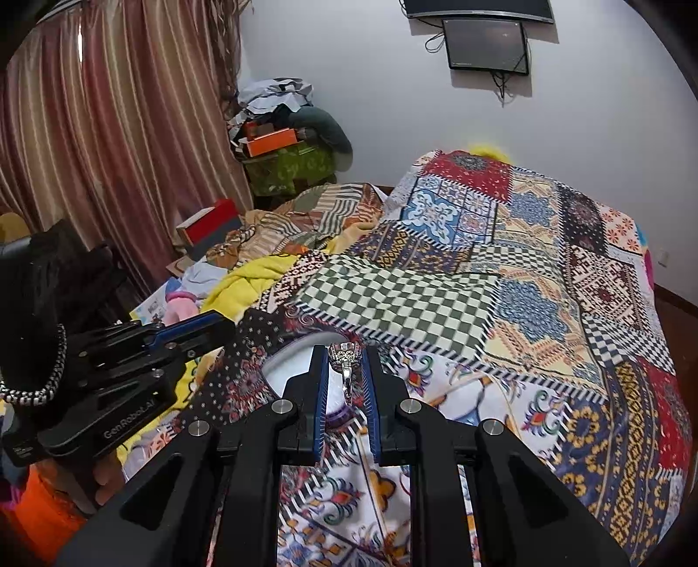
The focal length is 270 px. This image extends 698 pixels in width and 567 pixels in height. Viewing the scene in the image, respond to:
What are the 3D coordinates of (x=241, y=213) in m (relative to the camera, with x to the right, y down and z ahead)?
(-0.665, -0.505, 1.689)

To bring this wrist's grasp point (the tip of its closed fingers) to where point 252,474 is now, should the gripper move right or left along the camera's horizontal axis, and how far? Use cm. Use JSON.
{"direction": "left", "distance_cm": 2.2}

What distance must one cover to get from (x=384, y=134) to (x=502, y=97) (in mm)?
739

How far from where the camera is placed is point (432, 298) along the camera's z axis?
31.6 centimetres

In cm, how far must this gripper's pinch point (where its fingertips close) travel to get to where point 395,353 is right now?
16.7

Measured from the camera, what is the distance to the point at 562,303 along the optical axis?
31.6cm

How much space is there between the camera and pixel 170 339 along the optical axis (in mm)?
143

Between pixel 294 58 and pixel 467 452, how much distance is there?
2.034 meters

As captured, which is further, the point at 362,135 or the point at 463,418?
the point at 362,135

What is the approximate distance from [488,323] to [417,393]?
0.114 meters

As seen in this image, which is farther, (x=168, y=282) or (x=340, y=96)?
(x=340, y=96)

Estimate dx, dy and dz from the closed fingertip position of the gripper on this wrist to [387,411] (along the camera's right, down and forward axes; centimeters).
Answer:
(1.4, 0.2, -5.2)

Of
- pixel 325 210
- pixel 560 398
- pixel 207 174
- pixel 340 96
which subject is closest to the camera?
pixel 560 398

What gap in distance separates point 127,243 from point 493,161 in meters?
1.839

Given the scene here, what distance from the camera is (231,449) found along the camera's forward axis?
62 millimetres

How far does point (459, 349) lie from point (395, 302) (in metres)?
0.103

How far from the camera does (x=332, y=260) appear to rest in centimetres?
42.6

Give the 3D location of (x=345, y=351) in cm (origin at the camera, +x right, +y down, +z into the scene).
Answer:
(0.2, 3.1, 12.8)

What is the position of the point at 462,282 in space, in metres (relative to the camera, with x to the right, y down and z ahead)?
(0.182, -0.008, 0.375)

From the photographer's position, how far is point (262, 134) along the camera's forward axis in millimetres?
1324

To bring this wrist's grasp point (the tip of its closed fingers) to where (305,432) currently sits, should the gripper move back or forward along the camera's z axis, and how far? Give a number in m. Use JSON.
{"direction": "back", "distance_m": 0.059}

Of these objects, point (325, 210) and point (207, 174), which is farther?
point (207, 174)

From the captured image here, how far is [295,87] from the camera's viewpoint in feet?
4.130

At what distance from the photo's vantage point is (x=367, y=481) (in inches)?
7.51

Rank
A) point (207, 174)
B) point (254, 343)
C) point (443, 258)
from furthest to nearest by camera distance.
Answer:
1. point (207, 174)
2. point (443, 258)
3. point (254, 343)

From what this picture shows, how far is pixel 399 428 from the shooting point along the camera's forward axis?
7.1 cm

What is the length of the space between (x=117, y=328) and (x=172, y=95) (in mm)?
1838
